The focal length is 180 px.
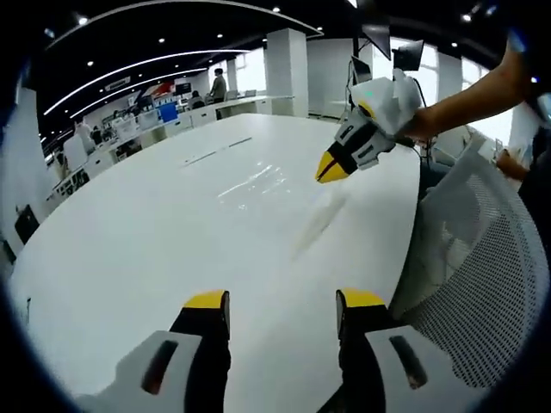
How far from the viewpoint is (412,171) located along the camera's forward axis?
0.41m

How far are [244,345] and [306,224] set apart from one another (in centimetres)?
19.0

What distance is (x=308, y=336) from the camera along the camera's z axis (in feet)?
0.48

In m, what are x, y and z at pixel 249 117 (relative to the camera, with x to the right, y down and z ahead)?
(-0.205, -0.599, 1.097)

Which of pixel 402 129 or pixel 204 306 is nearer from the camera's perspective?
pixel 204 306

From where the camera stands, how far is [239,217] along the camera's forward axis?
0.972ft

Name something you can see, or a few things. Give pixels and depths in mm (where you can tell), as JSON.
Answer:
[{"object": "white table", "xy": [129, 258], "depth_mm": 220}, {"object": "white mesh office chair", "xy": [469, 258]}, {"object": "clear resealable bag", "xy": [254, 181]}]

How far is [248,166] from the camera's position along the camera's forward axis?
45.2 centimetres

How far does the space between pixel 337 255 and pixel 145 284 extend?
10.61 inches

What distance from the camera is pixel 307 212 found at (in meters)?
0.30

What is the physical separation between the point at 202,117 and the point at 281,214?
2.44m

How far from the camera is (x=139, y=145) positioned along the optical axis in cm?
318.1

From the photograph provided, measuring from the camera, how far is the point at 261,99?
2776 mm

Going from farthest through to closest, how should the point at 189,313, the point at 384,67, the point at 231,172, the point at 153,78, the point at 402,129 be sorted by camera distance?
the point at 153,78, the point at 384,67, the point at 231,172, the point at 402,129, the point at 189,313

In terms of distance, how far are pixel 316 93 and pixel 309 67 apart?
83.1cm

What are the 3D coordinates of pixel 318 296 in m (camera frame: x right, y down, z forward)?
(0.042, 0.098, 0.181)

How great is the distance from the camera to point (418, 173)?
0.41 m

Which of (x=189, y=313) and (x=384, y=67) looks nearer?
(x=189, y=313)
